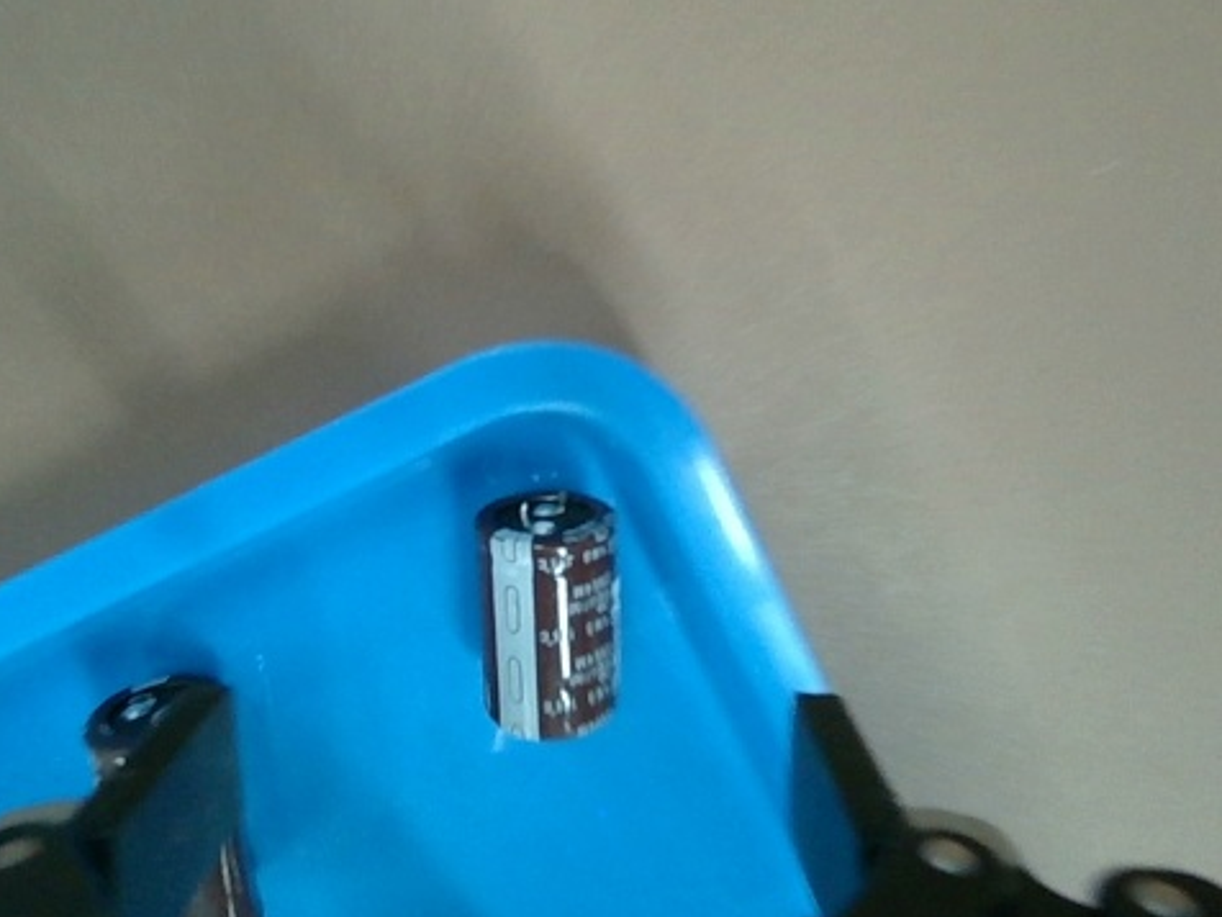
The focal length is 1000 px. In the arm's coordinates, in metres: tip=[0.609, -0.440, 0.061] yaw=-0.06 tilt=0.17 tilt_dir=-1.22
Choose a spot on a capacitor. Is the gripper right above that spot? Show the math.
Capacitor: pixel (548, 543)
Going straight down, the gripper lands at: (511, 629)
Offset right in the picture ~ 0.008 m
Offset up in the picture ~ 0.019 m
Picture right, in the arm's axes = (cos(yaw), sin(yaw)) = (cos(-0.06), sin(-0.06)) = (0.998, -0.060)
Picture up, in the arm's axes = (-sin(yaw), cos(yaw)) = (0.060, 0.998)
Move = offset right * picture right + offset up * picture up = 0.008 * (0.998, -0.060) + 0.019 * (0.060, 0.998) = (0.009, 0.018) m
Goal = tip + move = (0.609, -0.440) + (0.009, 0.018) = (0.618, -0.422) m
Distance to move = sqrt(0.009**2 + 0.018**2) = 0.02012 m
Lined up (within 0.02 m)? 0.02012 >= 0.02, so no
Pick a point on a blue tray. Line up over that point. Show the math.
Blue tray: pixel (427, 846)
Going straight down, the gripper lands at: (511, 629)
Offset right in the picture ~ -0.024 m
Offset up in the picture ~ -0.070 m
Picture right, in the arm's axes = (cos(yaw), sin(yaw)) = (cos(-0.06), sin(-0.06)) = (0.998, -0.060)
Picture up, in the arm's axes = (-sin(yaw), cos(yaw)) = (0.060, 0.998)
Move = offset right * picture right + offset up * picture up = -0.024 * (0.998, -0.060) + (-0.070) * (0.060, 0.998) = (-0.028, -0.068) m
Goal = tip + move = (0.609, -0.440) + (-0.028, -0.068) = (0.581, -0.508) m
Distance to move = sqrt((-0.028)**2 + (-0.068)**2) = 0.074 m
Lined up before the move (within 0.02 m)? 0.074 >= 0.02, so no
